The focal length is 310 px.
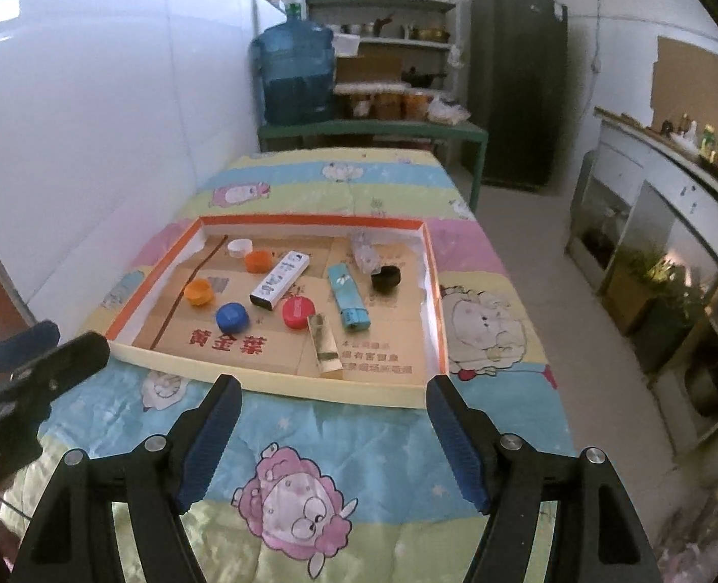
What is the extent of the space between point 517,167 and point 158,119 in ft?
7.09

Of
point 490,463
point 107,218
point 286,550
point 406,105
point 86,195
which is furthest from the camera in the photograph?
point 406,105

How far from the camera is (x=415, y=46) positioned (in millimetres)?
1595

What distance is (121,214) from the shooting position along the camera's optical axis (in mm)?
340

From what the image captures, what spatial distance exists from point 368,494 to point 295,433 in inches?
2.68

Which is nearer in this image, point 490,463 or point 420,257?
point 490,463

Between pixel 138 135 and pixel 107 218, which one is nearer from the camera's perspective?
pixel 107 218

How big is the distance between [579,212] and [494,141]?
2.732 feet

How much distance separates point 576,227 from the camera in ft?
4.16

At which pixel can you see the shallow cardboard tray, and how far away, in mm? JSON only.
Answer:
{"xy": [286, 378], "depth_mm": 203}

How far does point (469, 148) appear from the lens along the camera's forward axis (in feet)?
6.70

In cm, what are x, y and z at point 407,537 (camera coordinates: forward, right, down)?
(14.8, 3.4, 15.1)

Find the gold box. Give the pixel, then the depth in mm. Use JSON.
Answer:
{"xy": [324, 343], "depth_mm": 249}

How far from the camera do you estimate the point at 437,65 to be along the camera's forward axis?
5.797ft

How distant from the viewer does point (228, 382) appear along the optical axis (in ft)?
0.34

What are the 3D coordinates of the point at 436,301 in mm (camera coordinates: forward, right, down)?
(269, 68, 8)

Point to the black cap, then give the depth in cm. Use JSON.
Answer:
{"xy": [385, 279], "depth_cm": 30.4}

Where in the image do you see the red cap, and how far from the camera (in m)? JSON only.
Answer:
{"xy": [298, 313], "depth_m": 0.271}

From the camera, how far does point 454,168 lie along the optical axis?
83.93 inches

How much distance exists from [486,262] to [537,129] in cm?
200.7

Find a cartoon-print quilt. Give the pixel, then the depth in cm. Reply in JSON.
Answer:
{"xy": [302, 497], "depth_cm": 16.7}

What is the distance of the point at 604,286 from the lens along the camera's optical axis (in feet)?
3.41
